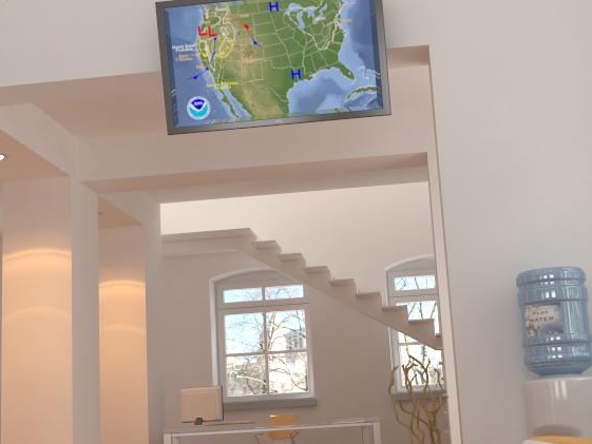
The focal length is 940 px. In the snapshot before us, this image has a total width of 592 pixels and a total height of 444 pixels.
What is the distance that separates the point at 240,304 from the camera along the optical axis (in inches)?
492

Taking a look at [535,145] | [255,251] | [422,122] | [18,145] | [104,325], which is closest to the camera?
[535,145]

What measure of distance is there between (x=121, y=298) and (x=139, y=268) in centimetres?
39

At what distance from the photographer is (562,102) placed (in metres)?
5.60

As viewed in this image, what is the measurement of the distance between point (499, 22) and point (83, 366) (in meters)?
4.74

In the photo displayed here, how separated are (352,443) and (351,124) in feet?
16.1

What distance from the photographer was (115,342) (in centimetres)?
1029

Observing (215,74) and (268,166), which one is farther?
(268,166)

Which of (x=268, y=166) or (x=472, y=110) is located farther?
(x=268, y=166)

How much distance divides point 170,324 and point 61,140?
4.53 metres

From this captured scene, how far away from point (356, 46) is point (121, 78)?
1555 millimetres

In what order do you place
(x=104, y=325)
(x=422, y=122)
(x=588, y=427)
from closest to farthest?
(x=588, y=427), (x=422, y=122), (x=104, y=325)

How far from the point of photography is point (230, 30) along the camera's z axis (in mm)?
5746

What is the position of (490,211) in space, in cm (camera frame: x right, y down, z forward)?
(115, -6, 553)

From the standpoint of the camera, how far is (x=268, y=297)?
1424 cm

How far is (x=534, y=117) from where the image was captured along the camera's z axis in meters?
5.61

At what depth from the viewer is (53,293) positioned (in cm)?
815

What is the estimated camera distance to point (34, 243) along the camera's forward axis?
8.27 metres

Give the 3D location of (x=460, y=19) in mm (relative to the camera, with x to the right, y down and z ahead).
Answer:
(1020, -1254, 5791)

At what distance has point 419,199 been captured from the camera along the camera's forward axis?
1210 cm

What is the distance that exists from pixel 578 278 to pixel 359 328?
275 inches

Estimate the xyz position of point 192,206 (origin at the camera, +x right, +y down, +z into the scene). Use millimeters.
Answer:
(-1377, -210, 12493)

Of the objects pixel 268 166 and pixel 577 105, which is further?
pixel 268 166
